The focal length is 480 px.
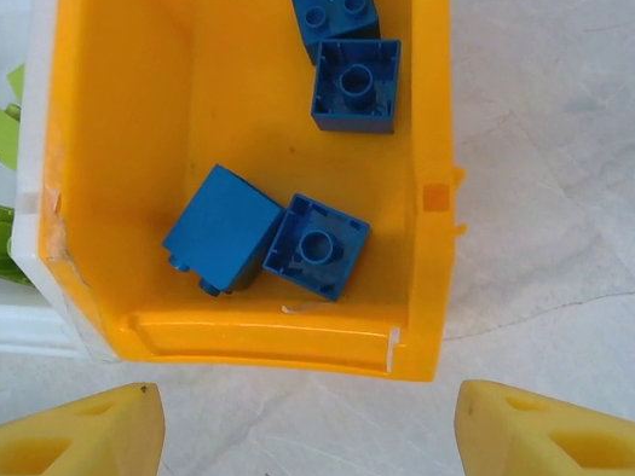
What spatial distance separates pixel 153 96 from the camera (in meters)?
0.186

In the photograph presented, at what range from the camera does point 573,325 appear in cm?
18.5

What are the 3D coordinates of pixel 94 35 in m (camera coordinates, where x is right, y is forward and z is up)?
(-0.073, 0.150, 0.066)

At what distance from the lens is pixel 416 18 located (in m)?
0.127

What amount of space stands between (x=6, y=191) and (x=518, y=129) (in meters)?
0.244

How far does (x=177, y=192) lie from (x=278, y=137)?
51mm

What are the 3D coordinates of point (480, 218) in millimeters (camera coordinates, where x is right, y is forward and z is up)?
(66, 194, 8)

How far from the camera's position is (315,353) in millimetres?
165

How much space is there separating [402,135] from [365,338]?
0.088 m

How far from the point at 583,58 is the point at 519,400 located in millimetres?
165

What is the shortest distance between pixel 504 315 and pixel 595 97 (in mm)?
94

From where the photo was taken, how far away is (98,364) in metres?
0.220

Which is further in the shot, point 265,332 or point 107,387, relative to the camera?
point 107,387

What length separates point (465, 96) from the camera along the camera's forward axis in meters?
0.199

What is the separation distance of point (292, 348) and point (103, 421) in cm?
9.6

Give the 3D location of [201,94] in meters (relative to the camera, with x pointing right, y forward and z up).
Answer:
(-0.054, 0.217, 0.066)

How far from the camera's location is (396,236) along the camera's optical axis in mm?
196

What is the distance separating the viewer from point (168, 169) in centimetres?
19.8

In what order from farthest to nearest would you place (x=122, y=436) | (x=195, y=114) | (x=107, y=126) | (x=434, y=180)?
(x=195, y=114) > (x=107, y=126) > (x=434, y=180) > (x=122, y=436)

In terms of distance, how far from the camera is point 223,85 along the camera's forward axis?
215 mm

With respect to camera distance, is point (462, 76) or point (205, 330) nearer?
point (205, 330)

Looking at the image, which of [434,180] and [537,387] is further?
[537,387]

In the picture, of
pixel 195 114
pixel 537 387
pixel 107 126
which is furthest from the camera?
pixel 195 114
